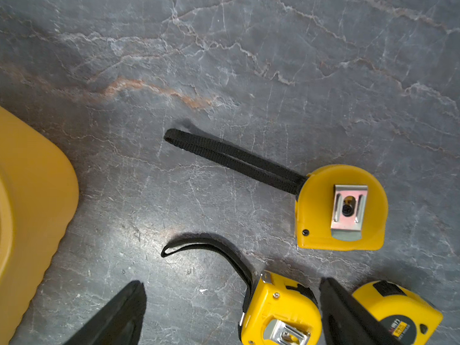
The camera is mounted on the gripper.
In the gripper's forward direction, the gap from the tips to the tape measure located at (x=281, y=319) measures 0.03 metres.
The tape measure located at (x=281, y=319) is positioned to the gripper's right.
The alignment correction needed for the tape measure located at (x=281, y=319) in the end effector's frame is 0.04 metres right and 0.07 metres down.
